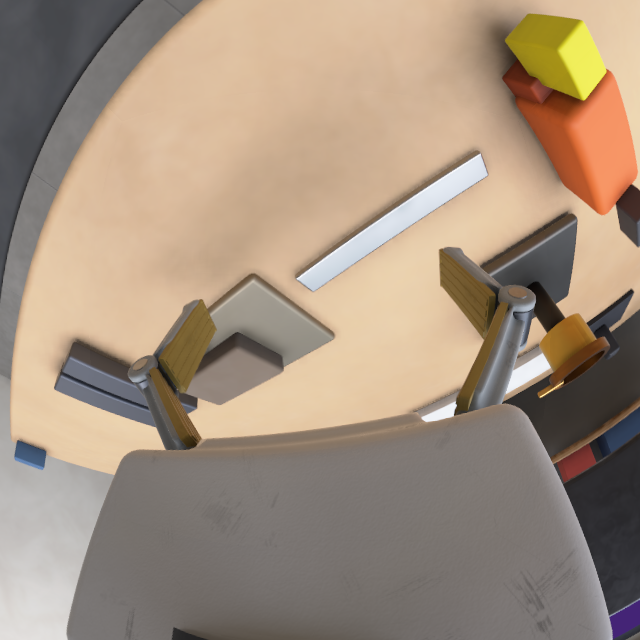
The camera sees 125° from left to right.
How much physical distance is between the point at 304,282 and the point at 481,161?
0.154 m

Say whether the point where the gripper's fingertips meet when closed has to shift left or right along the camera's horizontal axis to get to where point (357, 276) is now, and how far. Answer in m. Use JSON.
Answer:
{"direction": "right", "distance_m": 0.029}

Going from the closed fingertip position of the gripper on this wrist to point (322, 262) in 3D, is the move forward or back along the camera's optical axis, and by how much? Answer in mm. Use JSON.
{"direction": "forward", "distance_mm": 32}

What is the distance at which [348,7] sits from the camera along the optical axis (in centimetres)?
8.3

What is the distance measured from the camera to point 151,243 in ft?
0.554

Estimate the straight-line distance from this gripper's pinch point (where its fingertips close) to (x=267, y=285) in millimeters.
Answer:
58

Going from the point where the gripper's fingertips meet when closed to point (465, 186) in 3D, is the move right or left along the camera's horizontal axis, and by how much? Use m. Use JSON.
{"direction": "right", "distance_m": 0.099}

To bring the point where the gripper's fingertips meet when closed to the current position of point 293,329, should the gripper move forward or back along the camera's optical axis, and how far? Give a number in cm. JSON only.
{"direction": "forward", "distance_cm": 8.2}

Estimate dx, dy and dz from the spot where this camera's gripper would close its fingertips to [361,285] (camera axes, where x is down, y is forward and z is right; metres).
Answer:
(-0.010, 0.065, 0.034)

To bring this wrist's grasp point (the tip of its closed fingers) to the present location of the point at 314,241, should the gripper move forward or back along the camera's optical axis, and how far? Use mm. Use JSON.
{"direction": "forward", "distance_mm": 24}

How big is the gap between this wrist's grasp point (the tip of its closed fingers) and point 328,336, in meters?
0.105

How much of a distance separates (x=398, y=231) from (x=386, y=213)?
0.060ft

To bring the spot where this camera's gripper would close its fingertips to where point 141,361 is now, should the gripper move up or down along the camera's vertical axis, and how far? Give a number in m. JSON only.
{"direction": "down", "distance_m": 0.038}

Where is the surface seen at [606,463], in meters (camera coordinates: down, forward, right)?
(0.268, 0.312, 0.535)

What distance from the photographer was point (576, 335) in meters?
0.192

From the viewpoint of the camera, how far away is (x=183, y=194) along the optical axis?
0.149 meters

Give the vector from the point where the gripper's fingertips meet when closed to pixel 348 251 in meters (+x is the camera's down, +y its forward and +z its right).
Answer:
(-0.030, 0.028, 0.020)

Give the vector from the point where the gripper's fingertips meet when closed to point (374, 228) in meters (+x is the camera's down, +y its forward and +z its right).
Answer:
(-0.043, 0.016, 0.036)

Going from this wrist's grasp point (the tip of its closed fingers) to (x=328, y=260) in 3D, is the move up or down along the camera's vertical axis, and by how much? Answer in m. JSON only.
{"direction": "up", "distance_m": 0.024}
